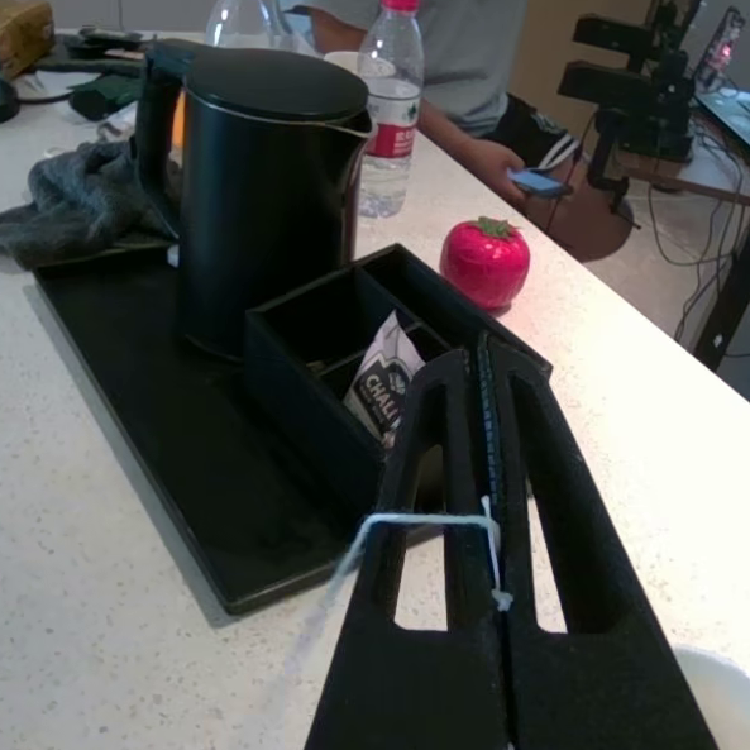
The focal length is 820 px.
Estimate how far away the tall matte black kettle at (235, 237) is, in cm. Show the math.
Actual span ≈ 20.9 cm
Edge pixels: (220, 353), (262, 49)
Span in pixels = √((262 − 220)² + (353 − 49)²) = 307 px
Distance = focal length × actual span ÷ span in pixels = 820 × 20.9 ÷ 307 = 55.8 cm
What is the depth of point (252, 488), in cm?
49.0
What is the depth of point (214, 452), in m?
0.51
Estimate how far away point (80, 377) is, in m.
0.56
